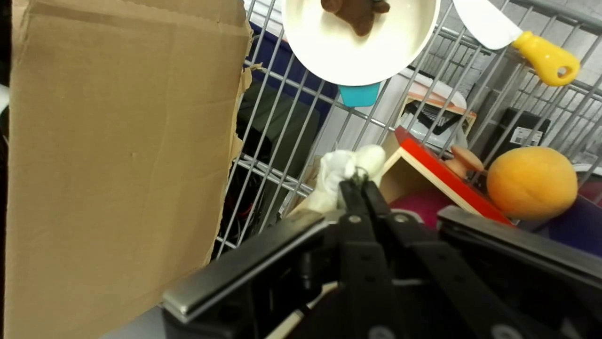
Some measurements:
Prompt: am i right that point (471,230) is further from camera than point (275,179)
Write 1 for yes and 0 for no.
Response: 0

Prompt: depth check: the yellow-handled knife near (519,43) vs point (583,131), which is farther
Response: Point (583,131).

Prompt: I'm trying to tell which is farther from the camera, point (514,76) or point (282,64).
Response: Point (514,76).

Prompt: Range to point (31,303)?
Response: 27.3 centimetres.

